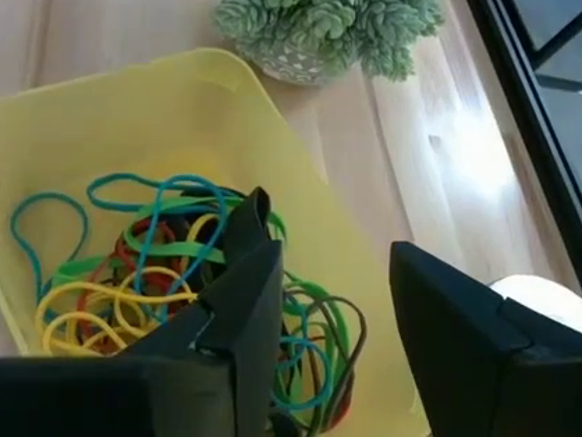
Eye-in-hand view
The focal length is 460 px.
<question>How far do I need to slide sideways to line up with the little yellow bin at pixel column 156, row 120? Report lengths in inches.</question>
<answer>Left: 3 in</answer>
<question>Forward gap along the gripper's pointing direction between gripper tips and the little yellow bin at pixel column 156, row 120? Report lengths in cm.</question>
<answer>Approximately 13 cm</answer>
